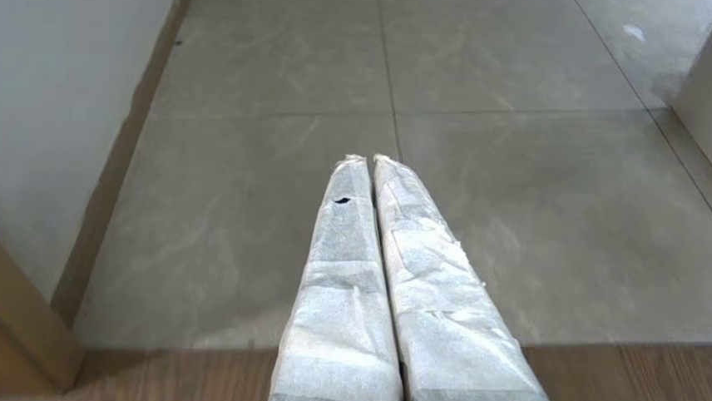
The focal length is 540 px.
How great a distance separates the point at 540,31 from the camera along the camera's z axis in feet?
5.21

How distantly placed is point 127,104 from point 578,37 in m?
1.23

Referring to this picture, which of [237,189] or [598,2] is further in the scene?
[598,2]

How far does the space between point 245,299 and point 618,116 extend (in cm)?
97.8

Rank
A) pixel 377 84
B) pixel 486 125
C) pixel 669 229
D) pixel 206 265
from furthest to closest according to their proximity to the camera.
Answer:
pixel 377 84, pixel 486 125, pixel 669 229, pixel 206 265

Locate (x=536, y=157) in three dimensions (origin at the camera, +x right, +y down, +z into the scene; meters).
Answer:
(0.392, -0.093, 1.218)

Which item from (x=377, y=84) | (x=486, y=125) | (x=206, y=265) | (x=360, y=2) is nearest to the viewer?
(x=206, y=265)

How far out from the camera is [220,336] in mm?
892

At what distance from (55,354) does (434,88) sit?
102.7 centimetres

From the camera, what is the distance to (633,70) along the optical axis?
1.46 metres

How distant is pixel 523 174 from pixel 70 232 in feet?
2.97

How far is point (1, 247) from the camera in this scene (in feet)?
2.13

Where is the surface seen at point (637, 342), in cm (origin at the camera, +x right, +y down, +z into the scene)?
(46.0, 23.4, 91.4)

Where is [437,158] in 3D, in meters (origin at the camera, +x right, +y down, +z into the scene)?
(0.174, -0.091, 1.206)

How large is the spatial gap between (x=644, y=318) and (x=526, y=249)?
0.729 feet

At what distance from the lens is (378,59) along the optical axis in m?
1.47

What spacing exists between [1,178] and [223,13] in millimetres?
1057

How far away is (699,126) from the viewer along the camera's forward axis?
1.25 meters

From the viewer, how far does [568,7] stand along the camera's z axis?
5.546 ft

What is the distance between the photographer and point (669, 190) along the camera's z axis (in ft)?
3.80

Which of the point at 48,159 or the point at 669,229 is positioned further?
the point at 669,229

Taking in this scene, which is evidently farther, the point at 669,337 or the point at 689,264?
the point at 689,264

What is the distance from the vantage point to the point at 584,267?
1.02m
